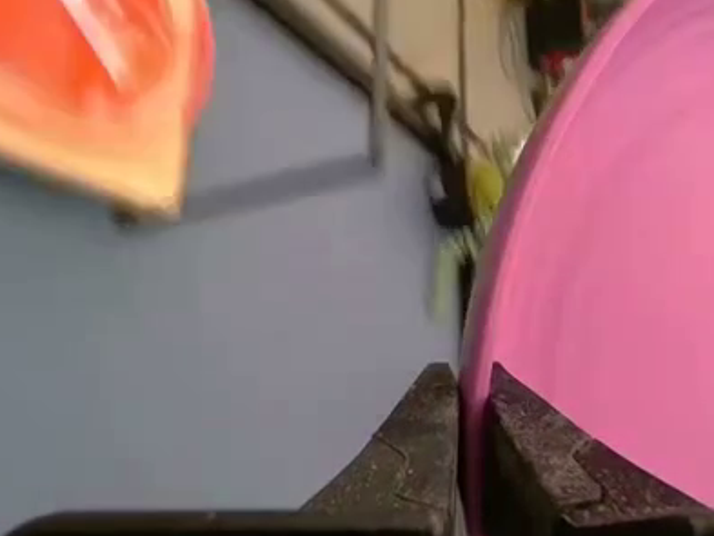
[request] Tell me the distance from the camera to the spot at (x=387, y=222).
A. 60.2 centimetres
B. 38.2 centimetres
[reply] A. 60.2 centimetres
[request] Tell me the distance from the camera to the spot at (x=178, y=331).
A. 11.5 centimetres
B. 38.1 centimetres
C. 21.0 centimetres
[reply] B. 38.1 centimetres
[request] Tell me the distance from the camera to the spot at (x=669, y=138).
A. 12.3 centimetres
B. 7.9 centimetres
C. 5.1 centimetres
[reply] A. 12.3 centimetres
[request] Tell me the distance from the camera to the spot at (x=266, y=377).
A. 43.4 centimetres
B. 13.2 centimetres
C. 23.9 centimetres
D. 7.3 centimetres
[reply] A. 43.4 centimetres
